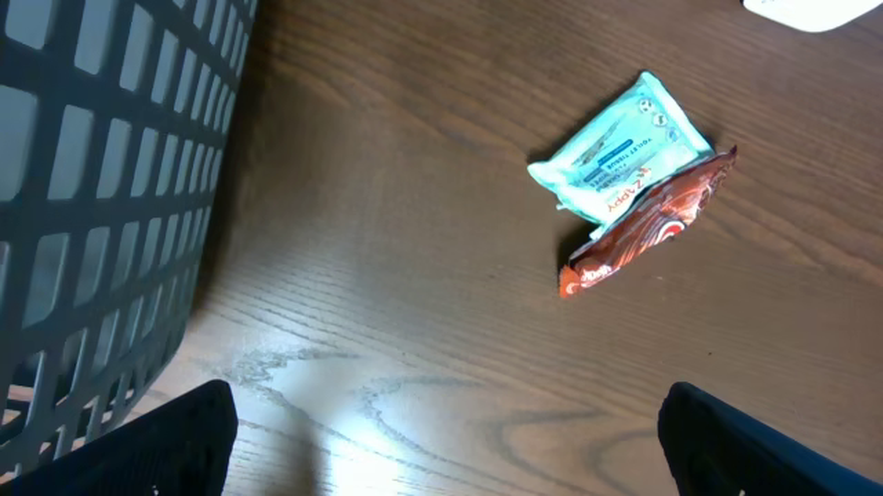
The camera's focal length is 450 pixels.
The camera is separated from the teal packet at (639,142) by 338 mm.
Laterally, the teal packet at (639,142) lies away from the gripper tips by 148 mm to the right.
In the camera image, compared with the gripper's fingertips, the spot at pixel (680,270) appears higher.
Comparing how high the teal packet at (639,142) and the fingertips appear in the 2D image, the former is higher.
